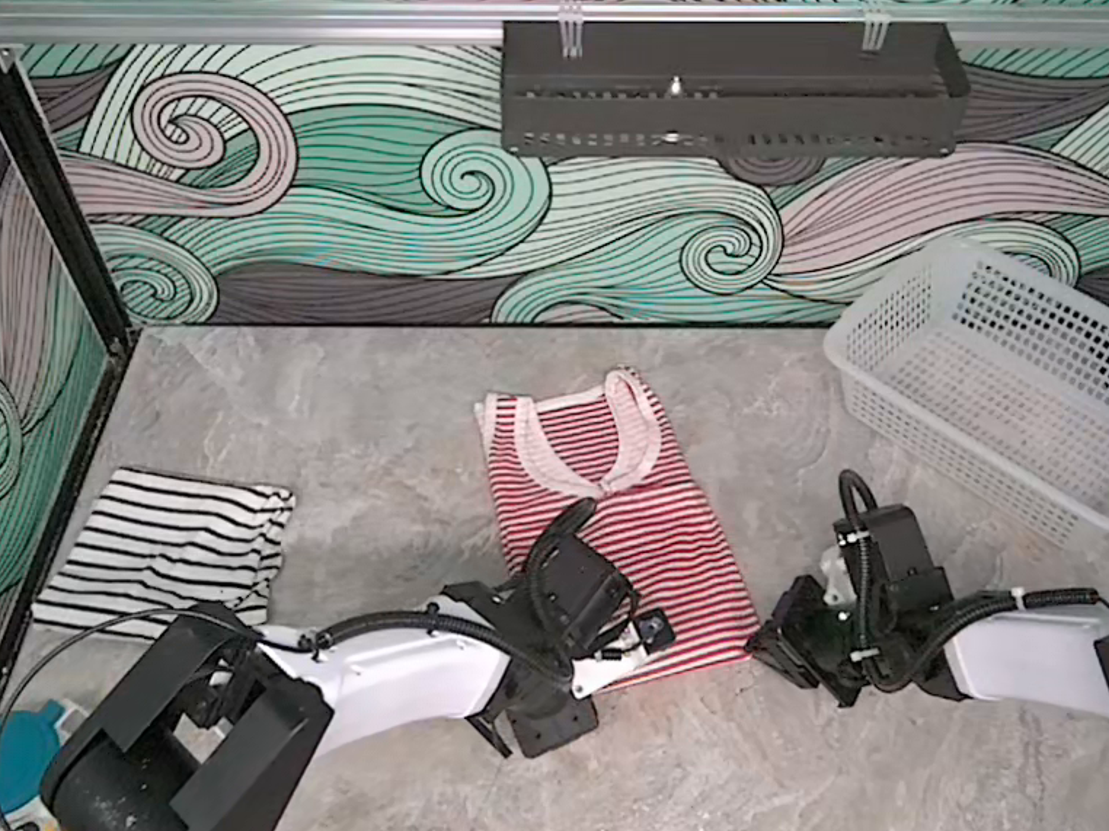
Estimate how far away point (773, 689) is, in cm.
94.9
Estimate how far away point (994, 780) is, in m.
0.894
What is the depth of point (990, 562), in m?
1.035
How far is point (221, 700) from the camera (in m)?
0.526
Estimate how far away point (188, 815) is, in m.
0.467
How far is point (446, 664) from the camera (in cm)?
61.0
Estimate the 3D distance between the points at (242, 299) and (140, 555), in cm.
35.8
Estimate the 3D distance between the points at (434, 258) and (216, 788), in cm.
80.4
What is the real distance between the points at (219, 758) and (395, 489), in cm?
62.2
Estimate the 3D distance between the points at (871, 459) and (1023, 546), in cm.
17.1
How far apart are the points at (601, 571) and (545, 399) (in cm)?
43.0
